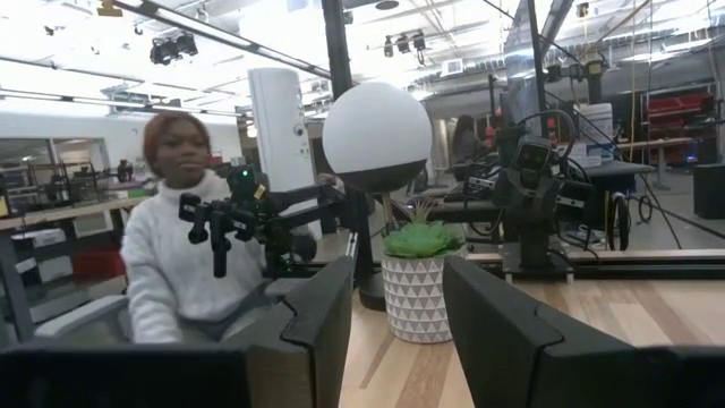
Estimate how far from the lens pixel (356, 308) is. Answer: 0.68 metres
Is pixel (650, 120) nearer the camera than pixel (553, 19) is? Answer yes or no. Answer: no
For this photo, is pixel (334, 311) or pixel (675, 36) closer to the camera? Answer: pixel (334, 311)
